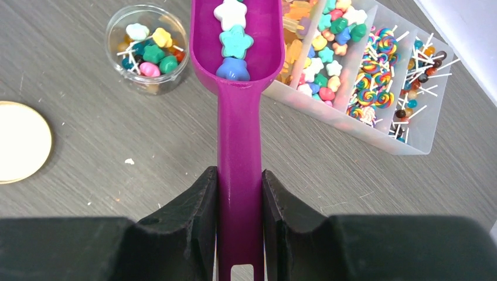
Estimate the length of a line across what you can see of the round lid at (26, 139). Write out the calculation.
Physical span: about 7.7 cm
Endpoints: (26, 106), (26, 177)
Span in the image = 177 - 106 = 71 px
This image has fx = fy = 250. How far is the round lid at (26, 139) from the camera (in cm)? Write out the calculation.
Distance from the camera = focal length * physical span / span in the image = 250 * 7.7 / 71 = 27.1 cm
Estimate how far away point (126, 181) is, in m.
0.297
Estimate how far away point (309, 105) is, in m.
0.327
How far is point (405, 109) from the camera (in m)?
0.399
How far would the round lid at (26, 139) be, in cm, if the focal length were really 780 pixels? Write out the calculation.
Distance from the camera = focal length * physical span / span in the image = 780 * 7.7 / 71 = 84.6 cm
